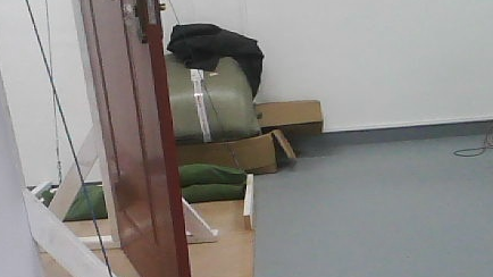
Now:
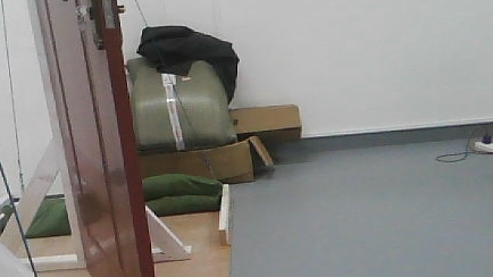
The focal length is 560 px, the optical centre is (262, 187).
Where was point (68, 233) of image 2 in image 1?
[104, 216]
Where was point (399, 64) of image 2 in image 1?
[419, 61]
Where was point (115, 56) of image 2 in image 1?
[156, 50]
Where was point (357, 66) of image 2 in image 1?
[378, 63]
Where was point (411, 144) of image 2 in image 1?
[430, 139]
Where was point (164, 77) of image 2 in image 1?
[192, 73]
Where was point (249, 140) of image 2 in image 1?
[272, 133]
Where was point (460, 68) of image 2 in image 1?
[479, 65]
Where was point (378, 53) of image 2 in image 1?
[399, 51]
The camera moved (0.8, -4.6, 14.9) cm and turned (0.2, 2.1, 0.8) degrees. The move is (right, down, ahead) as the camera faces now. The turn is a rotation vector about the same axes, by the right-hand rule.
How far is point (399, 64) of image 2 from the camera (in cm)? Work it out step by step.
Match in image 1: (419, 61)
Lens distortion: small
Without the rotation = (419, 61) rotated by (-0.2, -2.1, -0.8) degrees = (395, 62)
Parallax in x = 395 - 399 = -4 px, too small to triangulate
Depth by eye ~ 373.1 cm
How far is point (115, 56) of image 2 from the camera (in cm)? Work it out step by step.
Match in image 1: (156, 50)
Lens distortion: small
Without the rotation = (156, 50) rotated by (-0.2, -2.1, -0.8) degrees = (133, 53)
Parallax in x = 133 - 115 = 18 px
Pixels from centre = 133 - 262 = -129 px
Depth = (focal length * move right - pixels from centre * move ahead) / parallax = (560 * 0.8 - (-129) * 14.9) / 18 = (448 - (-1922.1)) / 18 = 2370.1 / 18 = 131.7 cm
